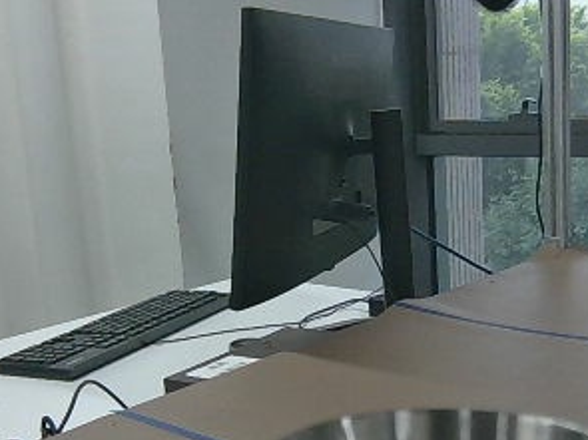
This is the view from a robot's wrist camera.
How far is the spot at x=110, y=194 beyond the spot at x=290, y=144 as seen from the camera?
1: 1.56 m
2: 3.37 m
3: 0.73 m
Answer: 1
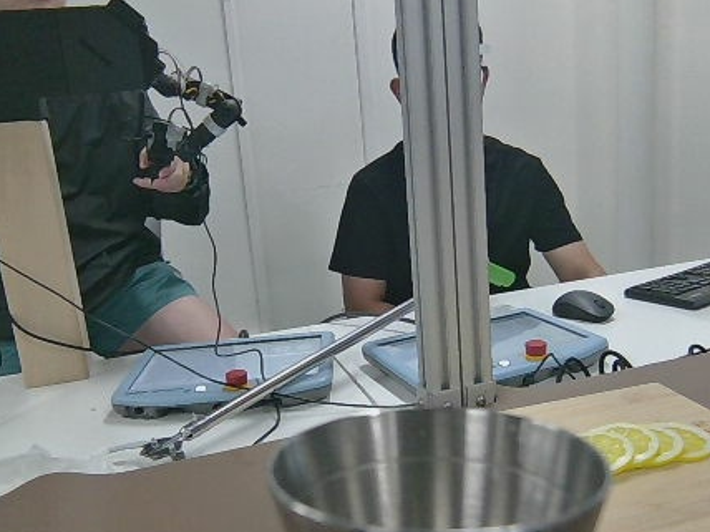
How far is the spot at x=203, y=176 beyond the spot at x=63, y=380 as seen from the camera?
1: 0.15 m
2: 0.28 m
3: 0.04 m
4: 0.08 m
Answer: 2
